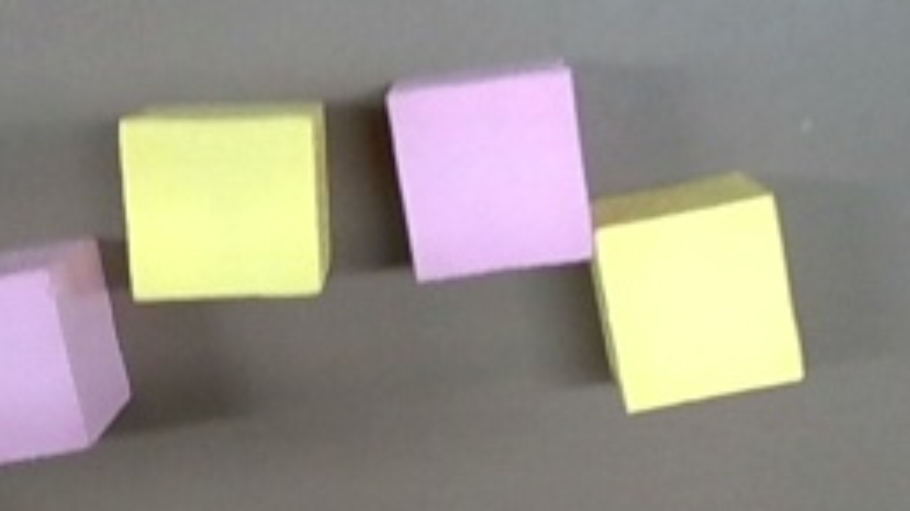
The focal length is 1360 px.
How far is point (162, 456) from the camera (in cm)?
52.2
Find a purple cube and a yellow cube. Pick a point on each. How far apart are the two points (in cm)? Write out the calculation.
Purple cube: pixel (5, 341), depth ≈ 45.2 cm
Yellow cube: pixel (691, 257), depth ≈ 44.0 cm
Offset in the image plane ≈ 22.8 cm
Depth offset = 45.2 − 44.0 = 1.2 cm
Total distance = √(offset in the image plane² + depth offset²) = √(22.8² + 1.2²) = 22.8 cm
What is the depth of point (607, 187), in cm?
49.4
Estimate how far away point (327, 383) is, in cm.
51.3
